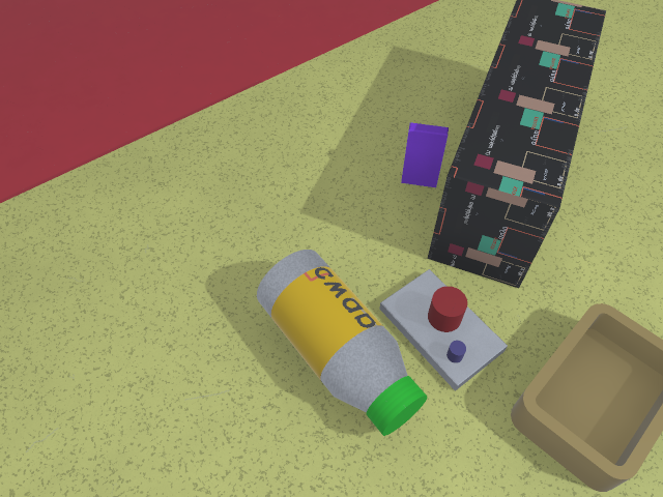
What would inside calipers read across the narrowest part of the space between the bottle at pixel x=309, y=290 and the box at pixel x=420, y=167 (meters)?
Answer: 0.10 m
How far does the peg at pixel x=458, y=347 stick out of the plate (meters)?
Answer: 0.01 m
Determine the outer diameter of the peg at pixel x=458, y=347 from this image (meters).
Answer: 0.01 m
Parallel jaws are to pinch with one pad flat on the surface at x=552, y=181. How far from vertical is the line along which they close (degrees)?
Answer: 0°
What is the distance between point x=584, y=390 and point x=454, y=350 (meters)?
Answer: 0.07 m
